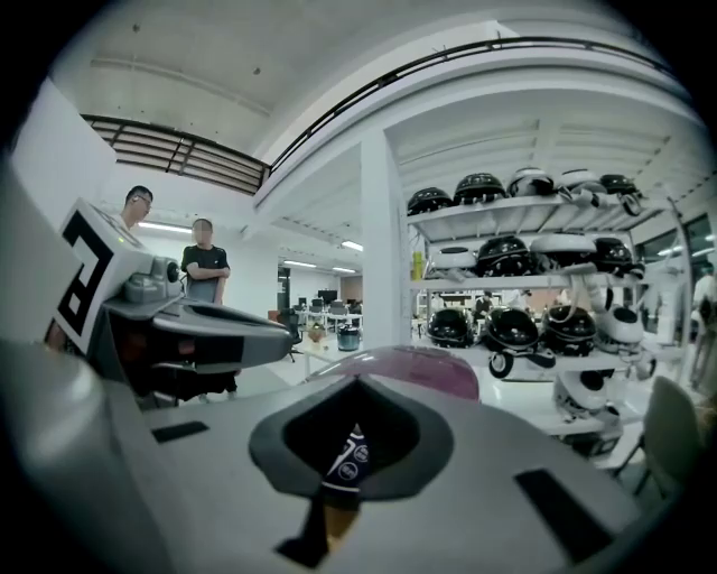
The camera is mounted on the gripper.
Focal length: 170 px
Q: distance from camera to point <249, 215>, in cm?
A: 244.8 cm
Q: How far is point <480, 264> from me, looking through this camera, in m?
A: 0.850 m
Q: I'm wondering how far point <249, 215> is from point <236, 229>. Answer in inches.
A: 44.3 in
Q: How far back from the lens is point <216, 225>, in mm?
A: 2823 mm
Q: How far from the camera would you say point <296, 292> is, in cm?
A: 642.3 cm
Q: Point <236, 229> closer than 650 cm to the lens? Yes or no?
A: yes
